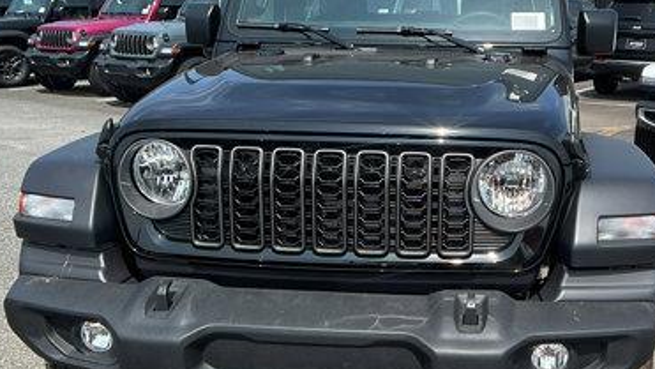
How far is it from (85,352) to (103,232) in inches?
14.8

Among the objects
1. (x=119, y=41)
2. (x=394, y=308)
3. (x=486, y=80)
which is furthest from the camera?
(x=119, y=41)

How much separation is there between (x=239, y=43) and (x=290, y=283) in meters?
1.58

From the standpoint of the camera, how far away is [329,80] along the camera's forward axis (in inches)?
108

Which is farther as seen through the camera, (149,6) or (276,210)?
(149,6)

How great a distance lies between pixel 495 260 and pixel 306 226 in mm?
572

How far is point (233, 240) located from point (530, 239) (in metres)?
0.90

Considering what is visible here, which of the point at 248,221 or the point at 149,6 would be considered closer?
the point at 248,221

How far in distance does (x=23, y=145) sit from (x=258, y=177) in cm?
789

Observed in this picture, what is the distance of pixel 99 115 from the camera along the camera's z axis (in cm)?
1221

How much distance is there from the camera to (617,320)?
220 cm

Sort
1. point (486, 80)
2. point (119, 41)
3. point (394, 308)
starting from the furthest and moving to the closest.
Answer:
point (119, 41), point (486, 80), point (394, 308)

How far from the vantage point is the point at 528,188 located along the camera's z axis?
2338 mm

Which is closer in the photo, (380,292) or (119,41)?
(380,292)

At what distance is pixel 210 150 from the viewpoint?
246cm

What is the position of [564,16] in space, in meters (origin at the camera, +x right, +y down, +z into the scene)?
(1.07, -0.76, 3.60)

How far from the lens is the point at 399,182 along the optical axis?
2.33m

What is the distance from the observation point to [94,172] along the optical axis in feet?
8.81

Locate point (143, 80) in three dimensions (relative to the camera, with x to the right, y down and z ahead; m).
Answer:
(-2.67, -1.52, 12.18)

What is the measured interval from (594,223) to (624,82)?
45.1 ft

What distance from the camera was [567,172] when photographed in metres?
2.36

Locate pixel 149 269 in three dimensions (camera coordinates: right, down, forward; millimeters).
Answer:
(-569, 273, 2640)

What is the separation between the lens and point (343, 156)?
2370 mm
